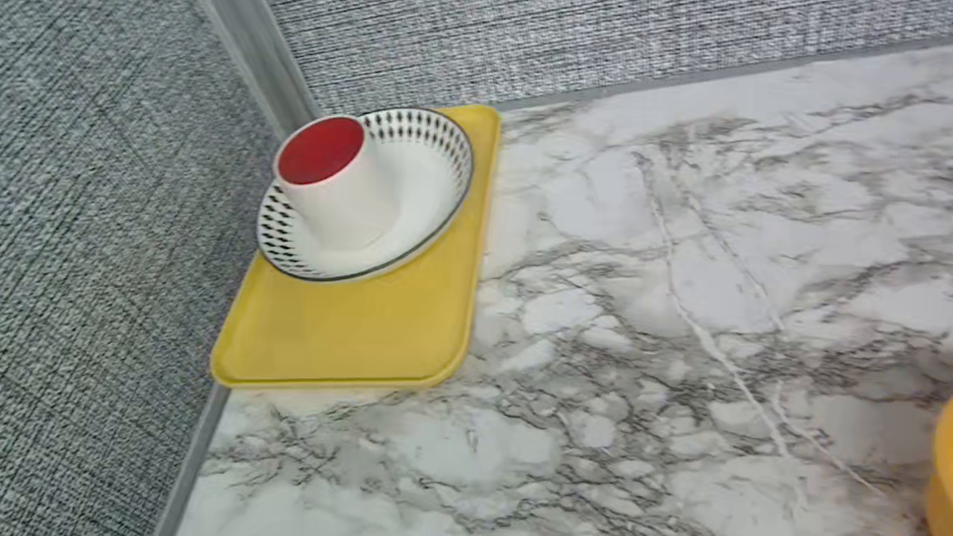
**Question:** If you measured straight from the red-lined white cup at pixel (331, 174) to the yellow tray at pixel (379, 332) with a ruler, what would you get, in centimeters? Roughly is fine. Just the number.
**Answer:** 12

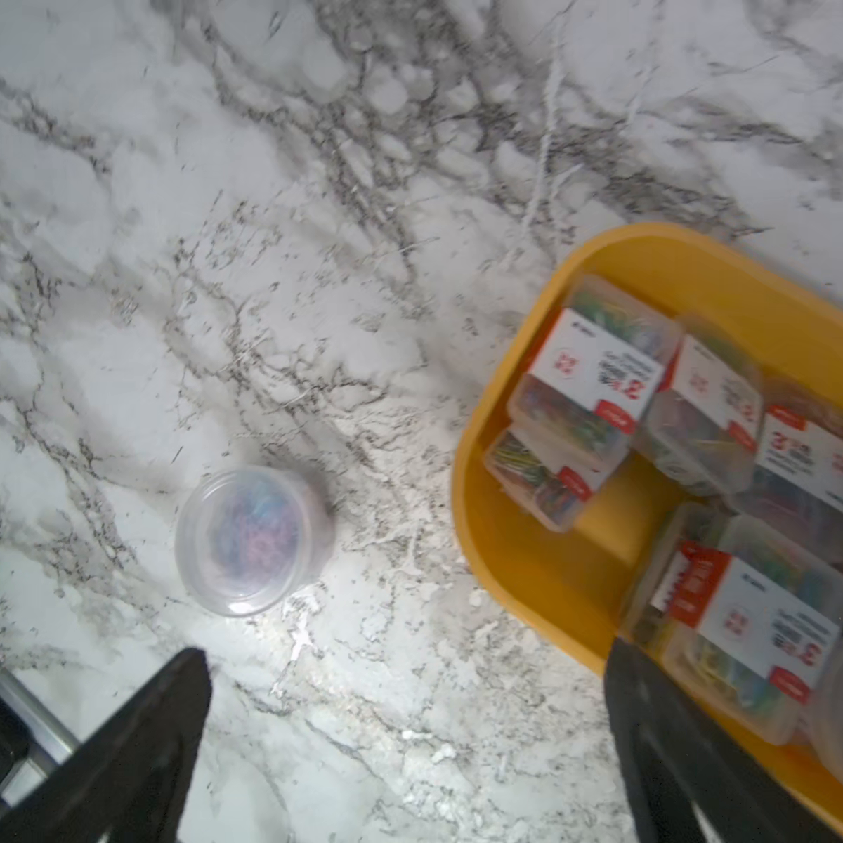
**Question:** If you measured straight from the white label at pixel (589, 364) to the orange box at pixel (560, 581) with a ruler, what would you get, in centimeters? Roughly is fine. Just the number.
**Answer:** 11

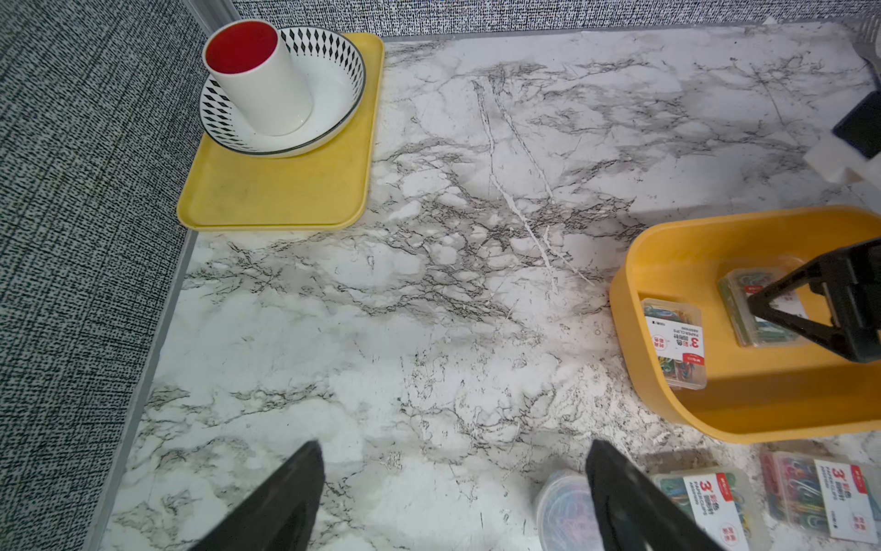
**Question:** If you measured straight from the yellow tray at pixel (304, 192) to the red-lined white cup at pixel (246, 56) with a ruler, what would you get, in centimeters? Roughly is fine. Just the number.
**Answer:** 14

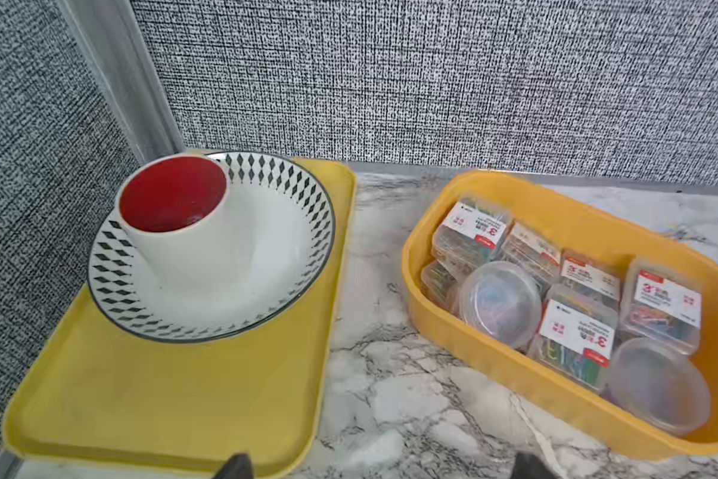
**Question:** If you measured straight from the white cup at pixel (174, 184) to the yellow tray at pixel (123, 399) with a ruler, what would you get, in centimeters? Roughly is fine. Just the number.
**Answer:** 15

